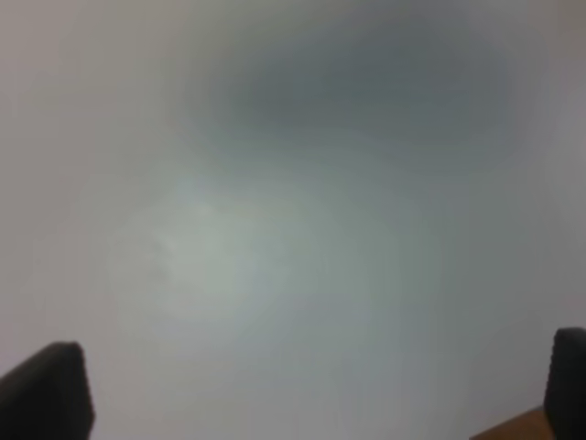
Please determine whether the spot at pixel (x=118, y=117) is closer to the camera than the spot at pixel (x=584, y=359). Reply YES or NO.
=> NO.
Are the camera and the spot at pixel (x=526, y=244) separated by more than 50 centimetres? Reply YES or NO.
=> NO.
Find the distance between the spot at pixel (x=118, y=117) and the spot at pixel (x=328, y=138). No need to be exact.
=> 11 centimetres.
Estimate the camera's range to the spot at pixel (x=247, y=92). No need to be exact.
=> 29 centimetres.
